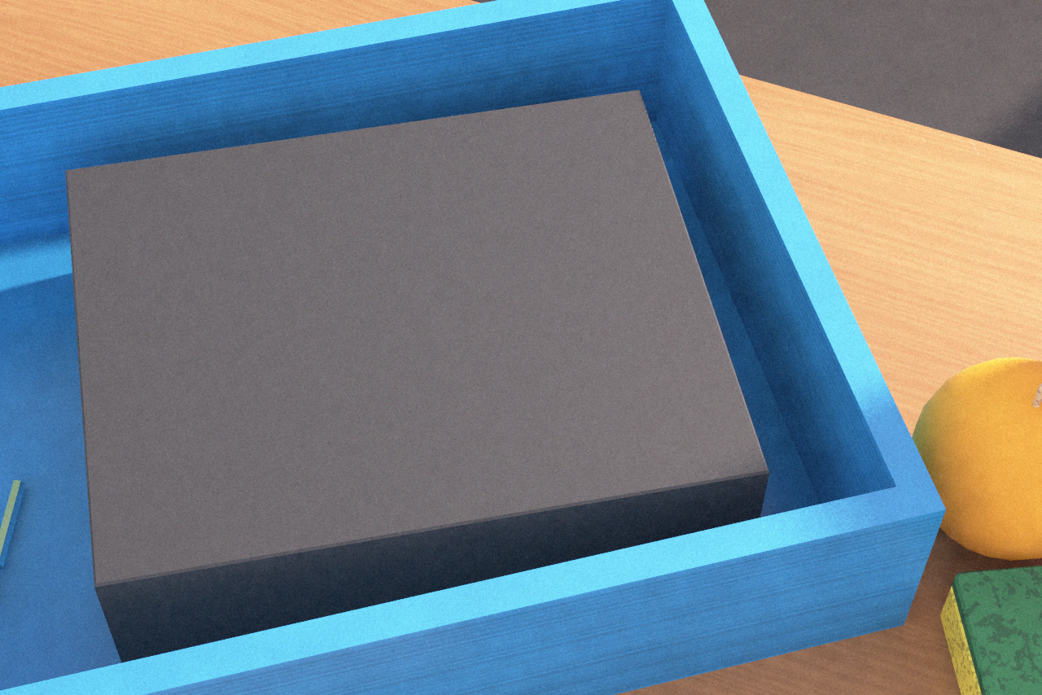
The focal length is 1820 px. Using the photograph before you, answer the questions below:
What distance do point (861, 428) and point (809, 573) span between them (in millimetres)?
52

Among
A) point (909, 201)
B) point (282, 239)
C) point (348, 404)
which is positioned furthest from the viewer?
point (909, 201)

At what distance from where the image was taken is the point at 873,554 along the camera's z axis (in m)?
0.578

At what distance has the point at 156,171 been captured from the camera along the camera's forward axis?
66.9cm

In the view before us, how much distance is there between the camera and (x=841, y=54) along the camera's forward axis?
82.75 inches

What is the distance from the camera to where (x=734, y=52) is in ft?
6.899

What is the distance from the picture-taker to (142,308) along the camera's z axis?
0.631 m

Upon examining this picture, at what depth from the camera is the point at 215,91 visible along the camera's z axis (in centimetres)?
68.8

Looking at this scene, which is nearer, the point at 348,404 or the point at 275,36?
the point at 348,404

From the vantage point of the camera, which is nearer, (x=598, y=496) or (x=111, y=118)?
(x=598, y=496)

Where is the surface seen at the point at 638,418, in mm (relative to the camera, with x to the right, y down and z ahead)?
(39, 24, 604)

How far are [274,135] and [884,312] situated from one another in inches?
9.79

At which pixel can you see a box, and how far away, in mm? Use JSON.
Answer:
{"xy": [392, 367], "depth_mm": 616}

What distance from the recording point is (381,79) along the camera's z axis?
705 millimetres

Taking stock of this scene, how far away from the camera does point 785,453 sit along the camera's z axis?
66.5cm

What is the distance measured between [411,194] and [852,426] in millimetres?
182

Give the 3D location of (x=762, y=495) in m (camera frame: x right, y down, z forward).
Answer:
(0.080, 0.049, 0.603)

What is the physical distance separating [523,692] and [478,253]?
0.157 metres
